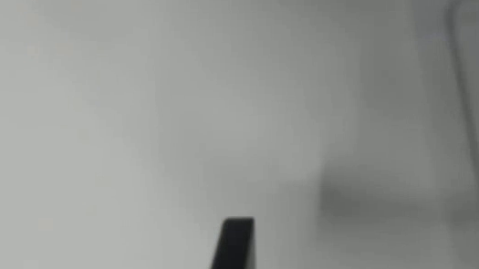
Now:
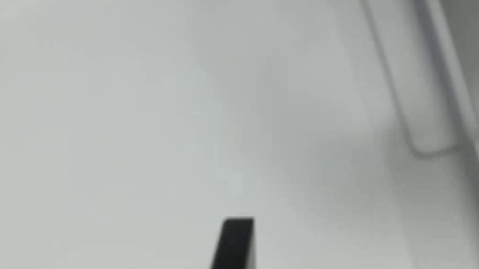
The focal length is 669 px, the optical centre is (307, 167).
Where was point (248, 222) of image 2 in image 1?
on the gripper
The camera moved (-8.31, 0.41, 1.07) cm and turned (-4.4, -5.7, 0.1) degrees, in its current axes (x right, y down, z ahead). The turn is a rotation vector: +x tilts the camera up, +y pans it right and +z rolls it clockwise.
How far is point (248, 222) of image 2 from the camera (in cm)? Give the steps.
In image 1: it moves with the camera, so can't triangulate
Depth ≈ 15.0 cm
